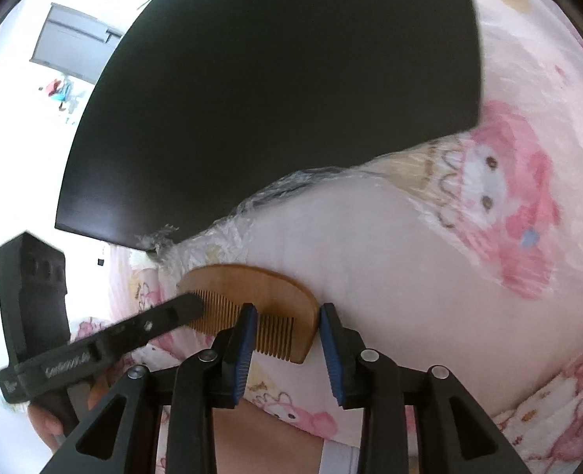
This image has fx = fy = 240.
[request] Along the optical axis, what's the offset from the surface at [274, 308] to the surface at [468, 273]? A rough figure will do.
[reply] About -36mm
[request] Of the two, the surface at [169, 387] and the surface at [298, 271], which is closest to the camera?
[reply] The surface at [169, 387]
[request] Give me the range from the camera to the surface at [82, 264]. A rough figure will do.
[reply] About 359mm
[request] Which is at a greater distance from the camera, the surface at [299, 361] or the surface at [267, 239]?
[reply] The surface at [267, 239]
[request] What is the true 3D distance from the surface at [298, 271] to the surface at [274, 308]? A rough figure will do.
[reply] About 25mm
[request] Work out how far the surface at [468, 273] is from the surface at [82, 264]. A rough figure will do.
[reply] About 575mm
